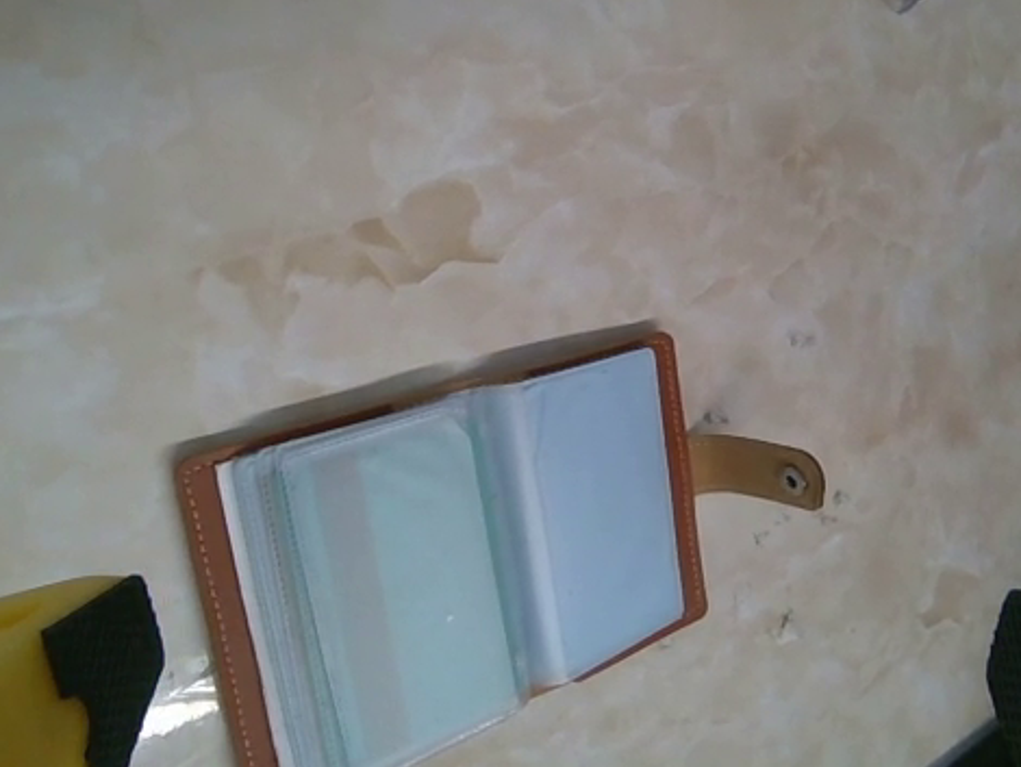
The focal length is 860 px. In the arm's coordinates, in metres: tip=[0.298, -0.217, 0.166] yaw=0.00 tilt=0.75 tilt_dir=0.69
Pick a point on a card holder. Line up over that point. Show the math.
Card holder: at (452, 579)
Going straight down, the gripper lands at: (233, 445)
Offset right in the image ~ 0.057 m
Offset up in the image ~ -0.042 m
Image right, in the arm's axes = (cos(yaw), sin(yaw)) = (cos(0.00), sin(0.00)) = (1.000, 0.000)
Image up, in the arm's axes = (-sin(yaw), cos(yaw)) = (0.000, 1.000)
Move = offset right * image right + offset up * image up = 0.057 * (1.000, 0.000) + (-0.042) * (0.000, 1.000) = (0.057, -0.042) m
Target = tip + move = (0.298, -0.217) + (0.057, -0.042) = (0.355, -0.259) m
Distance to move = sqrt(0.057**2 + (-0.042)**2) = 0.071 m
Already lined up (within 0.02 m)? 0.071 >= 0.02, so no
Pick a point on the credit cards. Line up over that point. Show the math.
Credit cards: at (398, 589)
Going straight down, the gripper lands at: (233, 445)
Offset right in the image ~ 0.041 m
Offset up in the image ~ -0.042 m
Image right, in the arm's axes = (cos(yaw), sin(yaw)) = (cos(0.00), sin(0.00)) = (1.000, 0.000)
Image up, in the arm's axes = (-sin(yaw), cos(yaw)) = (0.000, 1.000)
Move = offset right * image right + offset up * image up = 0.041 * (1.000, 0.000) + (-0.042) * (0.000, 1.000) = (0.041, -0.042) m
Target = tip + move = (0.298, -0.217) + (0.041, -0.042) = (0.339, -0.259) m
Distance to move = sqrt(0.041**2 + (-0.042)**2) = 0.059 m
Already lined up (within 0.02 m)? 0.059 >= 0.02, so no
